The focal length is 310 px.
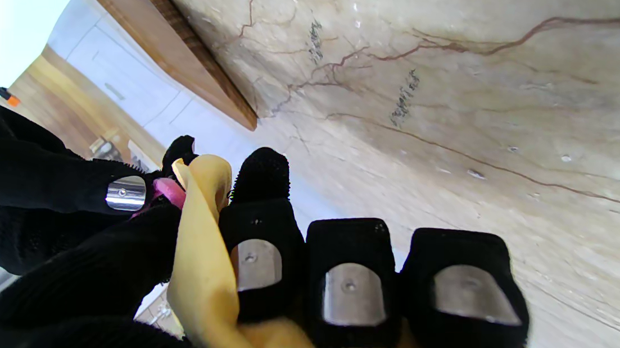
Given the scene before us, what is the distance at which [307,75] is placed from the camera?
0.197 m

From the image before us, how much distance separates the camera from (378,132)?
0.624 ft

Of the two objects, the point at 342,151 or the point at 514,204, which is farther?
the point at 342,151

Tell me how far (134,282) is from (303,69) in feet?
0.529

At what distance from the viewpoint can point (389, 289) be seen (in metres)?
0.061

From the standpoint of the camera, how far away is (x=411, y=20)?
107mm

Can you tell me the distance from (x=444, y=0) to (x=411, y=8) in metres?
0.012

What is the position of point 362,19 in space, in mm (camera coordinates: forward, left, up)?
(122, -20, 60)

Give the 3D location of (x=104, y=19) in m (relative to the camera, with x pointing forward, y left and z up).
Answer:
(0.823, 0.564, 0.424)

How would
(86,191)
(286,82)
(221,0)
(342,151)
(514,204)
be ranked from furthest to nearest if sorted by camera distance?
(342,151) > (286,82) > (221,0) > (514,204) > (86,191)

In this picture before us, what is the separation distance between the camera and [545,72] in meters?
0.090

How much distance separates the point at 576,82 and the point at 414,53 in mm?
50

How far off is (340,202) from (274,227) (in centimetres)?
38.4

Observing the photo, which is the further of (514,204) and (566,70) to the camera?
(514,204)

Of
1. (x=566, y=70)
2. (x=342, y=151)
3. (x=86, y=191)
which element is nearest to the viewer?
(x=566, y=70)

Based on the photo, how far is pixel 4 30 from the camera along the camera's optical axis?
2.447 ft

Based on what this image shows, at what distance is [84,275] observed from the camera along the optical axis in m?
0.054

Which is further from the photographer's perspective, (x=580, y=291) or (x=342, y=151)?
(x=342, y=151)

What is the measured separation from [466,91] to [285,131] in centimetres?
25.0

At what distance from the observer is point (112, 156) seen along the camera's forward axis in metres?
0.689

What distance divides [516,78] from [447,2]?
0.102 feet

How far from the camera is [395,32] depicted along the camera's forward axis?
4.59 inches

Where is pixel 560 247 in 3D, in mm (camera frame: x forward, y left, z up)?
(151, -119, -35)
